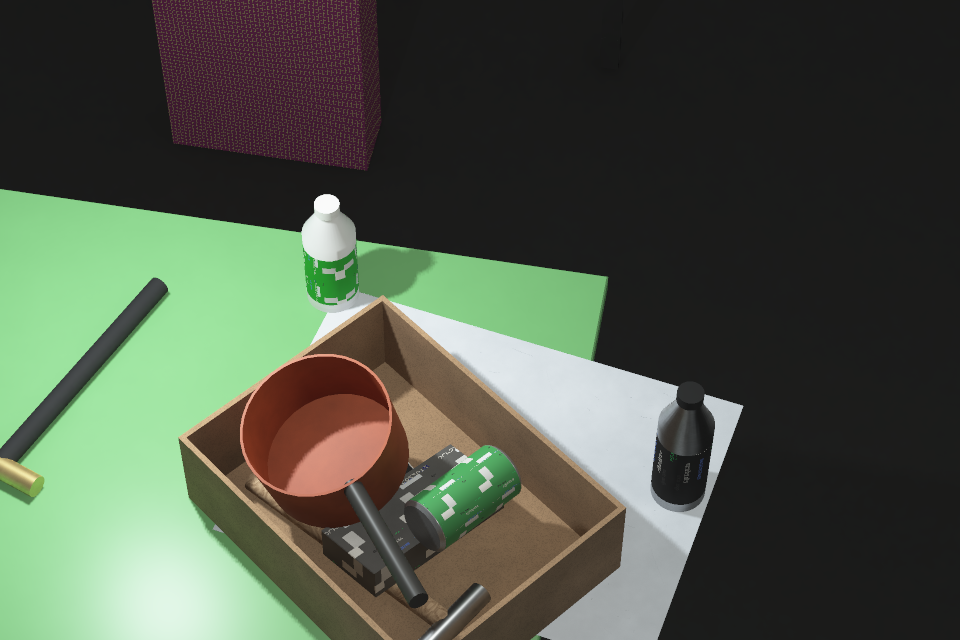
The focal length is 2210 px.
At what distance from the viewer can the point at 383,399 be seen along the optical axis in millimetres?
2456

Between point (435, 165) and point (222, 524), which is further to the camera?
point (435, 165)

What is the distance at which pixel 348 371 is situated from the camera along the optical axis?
2447 millimetres

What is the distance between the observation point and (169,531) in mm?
2507

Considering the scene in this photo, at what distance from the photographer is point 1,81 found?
163.69 inches

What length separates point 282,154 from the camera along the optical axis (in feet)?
13.208

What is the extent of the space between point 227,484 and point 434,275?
46.6 cm

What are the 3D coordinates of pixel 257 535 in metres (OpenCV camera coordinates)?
(-0.243, 0.236, 2.417)

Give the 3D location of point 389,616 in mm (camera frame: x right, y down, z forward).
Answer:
(-100, 327, 2436)

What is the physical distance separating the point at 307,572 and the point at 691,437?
44.3 cm

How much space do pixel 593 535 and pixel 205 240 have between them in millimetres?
702

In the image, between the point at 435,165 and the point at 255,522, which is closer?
the point at 255,522

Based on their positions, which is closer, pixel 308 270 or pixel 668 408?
pixel 668 408

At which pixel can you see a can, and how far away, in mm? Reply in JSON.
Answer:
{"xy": [462, 498], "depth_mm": 2381}

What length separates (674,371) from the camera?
12.282ft

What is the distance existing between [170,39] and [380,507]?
163.3 centimetres

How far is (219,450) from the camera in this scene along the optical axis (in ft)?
8.225

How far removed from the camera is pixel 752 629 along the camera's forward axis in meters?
3.434
